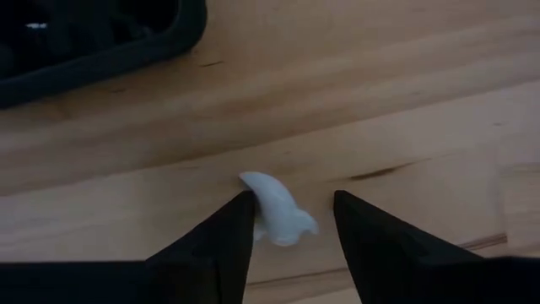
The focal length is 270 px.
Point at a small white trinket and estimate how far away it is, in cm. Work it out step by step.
Position in the image: (288, 220)
Edge pixels: (273, 177), (289, 245)
Apparent span = sqrt((289 - 273)**2 + (245 - 177)**2) = 70 px
Physical span ~ 2.7 cm
Distance from the camera = focal length * physical span / apparent span = 270 * 2.7 / 70 = 10.4 cm
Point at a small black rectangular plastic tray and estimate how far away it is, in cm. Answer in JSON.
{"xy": [170, 39], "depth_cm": 8.9}
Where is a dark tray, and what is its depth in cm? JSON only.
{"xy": [56, 57], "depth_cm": 8.8}
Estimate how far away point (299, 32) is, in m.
0.094
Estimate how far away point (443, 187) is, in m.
0.104
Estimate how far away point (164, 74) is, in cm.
9.5
